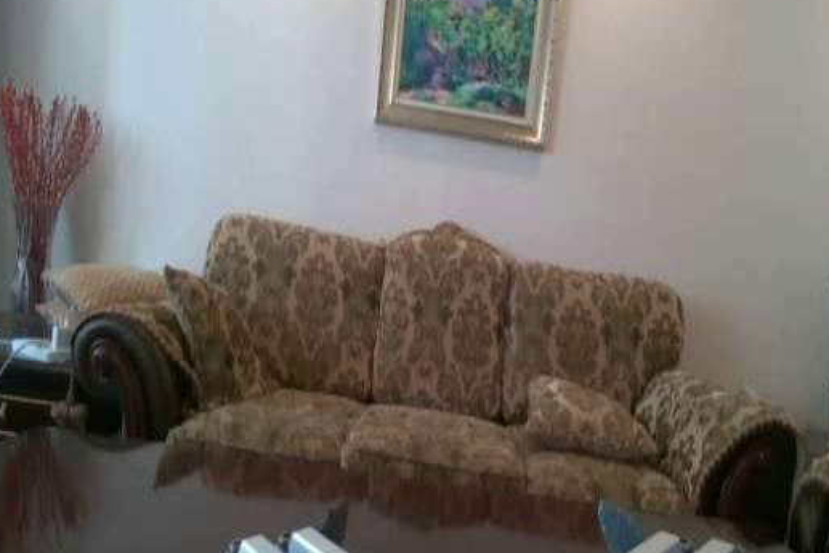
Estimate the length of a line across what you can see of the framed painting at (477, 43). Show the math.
Physical size ≈ 78.5 cm
Endpoints: (384, 35), (551, 51)
Size in the image = √((551 − 384)² + (51 − 35)²) = 168 px
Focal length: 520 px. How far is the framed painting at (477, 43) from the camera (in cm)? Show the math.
Distance from the camera = focal length × physical size ÷ size in the image = 520 × 78.5 ÷ 168 = 243.0 cm
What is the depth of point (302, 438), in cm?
161.9
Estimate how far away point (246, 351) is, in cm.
191.4
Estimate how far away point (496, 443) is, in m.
1.764
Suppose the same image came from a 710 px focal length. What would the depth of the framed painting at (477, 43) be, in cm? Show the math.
Distance from the camera = focal length × physical size ÷ size in the image = 710 × 78.5 ÷ 168 = 331.8 cm
